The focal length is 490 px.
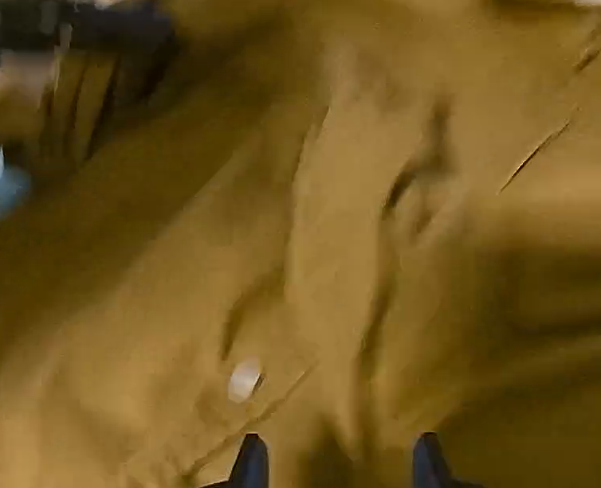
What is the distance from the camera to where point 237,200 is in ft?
0.80

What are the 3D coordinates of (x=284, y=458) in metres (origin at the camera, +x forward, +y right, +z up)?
(0.153, -0.006, -0.071)

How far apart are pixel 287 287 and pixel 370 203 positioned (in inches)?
2.23

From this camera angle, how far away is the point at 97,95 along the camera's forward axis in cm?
31.9

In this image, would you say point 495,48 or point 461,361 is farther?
point 495,48

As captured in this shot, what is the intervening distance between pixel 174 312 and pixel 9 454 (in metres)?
0.10

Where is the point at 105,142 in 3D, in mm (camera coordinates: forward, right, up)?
(323, -136, 76)

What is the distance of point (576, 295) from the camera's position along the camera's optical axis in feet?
0.55

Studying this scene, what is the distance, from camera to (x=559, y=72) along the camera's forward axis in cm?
26.5

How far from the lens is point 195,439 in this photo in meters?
0.16

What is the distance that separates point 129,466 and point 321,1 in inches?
11.19

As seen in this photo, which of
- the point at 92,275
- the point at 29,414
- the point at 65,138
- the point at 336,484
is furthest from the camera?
the point at 65,138

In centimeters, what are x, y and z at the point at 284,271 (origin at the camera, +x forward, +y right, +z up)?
(21.1, -0.7, -1.2)

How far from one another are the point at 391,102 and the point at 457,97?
0.127 ft

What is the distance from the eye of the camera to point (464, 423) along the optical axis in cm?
15.3

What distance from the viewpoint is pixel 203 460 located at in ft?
0.52

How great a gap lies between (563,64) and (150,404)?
29.9 centimetres

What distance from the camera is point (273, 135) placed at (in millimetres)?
266

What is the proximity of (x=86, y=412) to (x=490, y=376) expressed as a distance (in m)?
0.16

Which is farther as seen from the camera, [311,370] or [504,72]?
[504,72]

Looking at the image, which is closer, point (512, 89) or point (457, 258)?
point (457, 258)

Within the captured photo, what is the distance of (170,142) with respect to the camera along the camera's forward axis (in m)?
0.29

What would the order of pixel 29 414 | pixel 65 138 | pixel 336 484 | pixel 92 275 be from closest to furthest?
pixel 336 484, pixel 29 414, pixel 92 275, pixel 65 138
